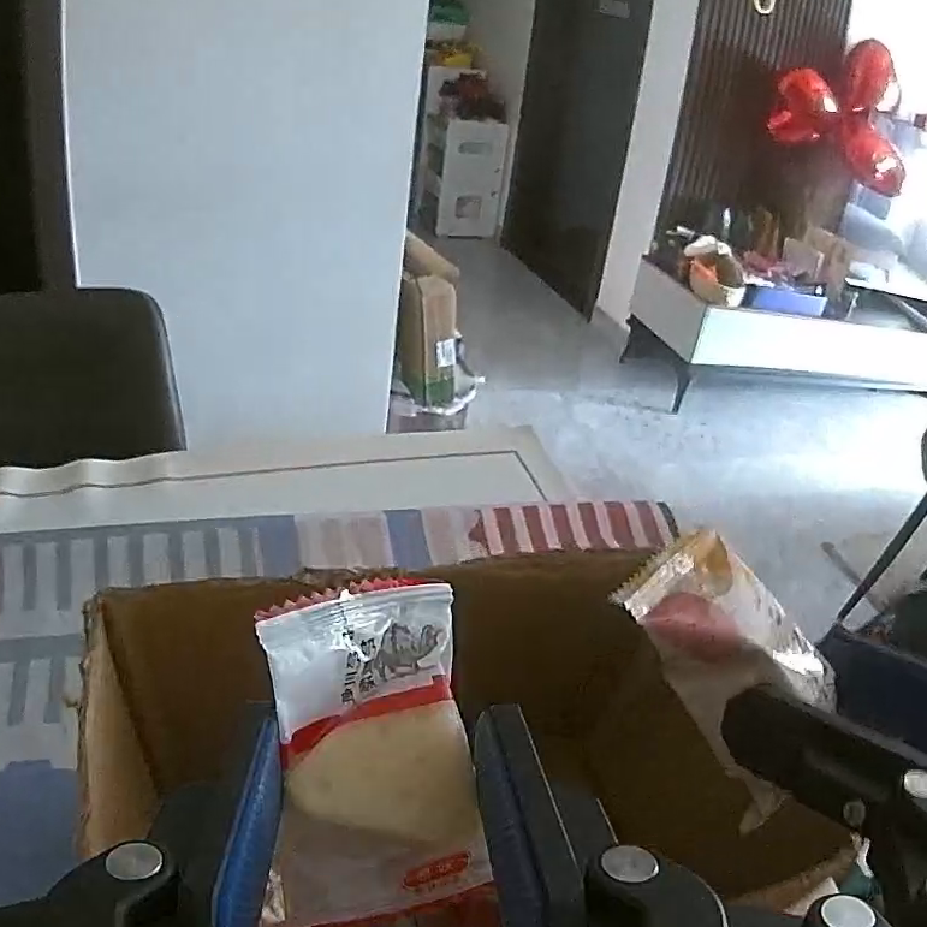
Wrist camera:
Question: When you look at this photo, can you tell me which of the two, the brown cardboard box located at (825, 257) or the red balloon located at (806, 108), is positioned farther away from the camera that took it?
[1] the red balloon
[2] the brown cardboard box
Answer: 2

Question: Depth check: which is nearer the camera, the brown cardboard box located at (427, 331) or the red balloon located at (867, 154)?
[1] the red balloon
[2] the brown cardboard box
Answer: 2

